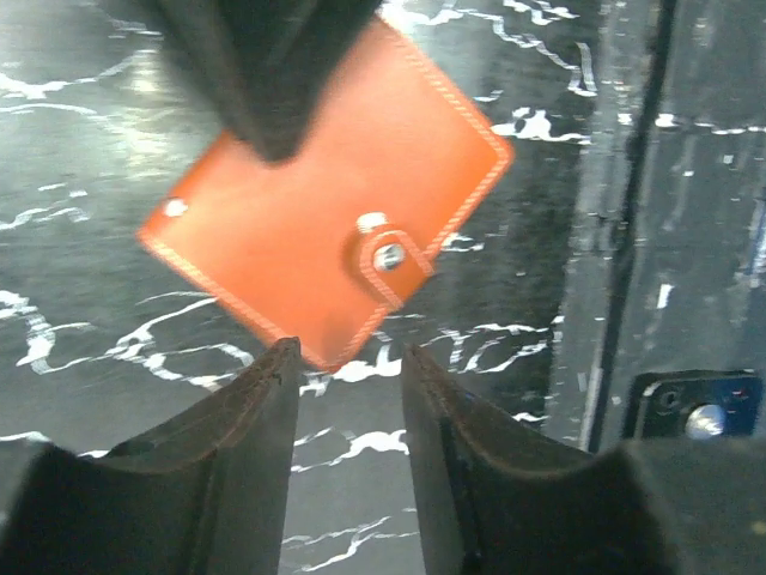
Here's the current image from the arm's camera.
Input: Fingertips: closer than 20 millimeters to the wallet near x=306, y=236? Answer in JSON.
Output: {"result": false}
